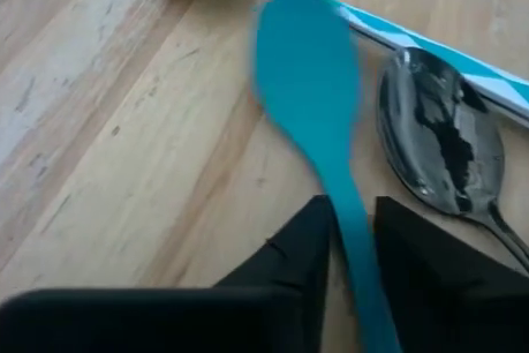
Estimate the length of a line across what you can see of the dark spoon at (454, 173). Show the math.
True size ~ 2.5 cm
Edges: (409, 190), (503, 156)
Apparent size = sqrt((503 - 409)**2 + (190 - 156)**2) = 100 px
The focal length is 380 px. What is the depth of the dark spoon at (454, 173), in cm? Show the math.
Depth = focal length * true size / apparent size = 380 * 2.5 / 100 = 9.5 cm
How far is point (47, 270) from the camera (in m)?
0.078
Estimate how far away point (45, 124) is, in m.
0.089
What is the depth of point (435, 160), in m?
0.092
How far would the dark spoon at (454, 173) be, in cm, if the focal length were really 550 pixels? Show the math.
Depth = focal length * true size / apparent size = 550 * 2.5 / 100 = 13.8 cm
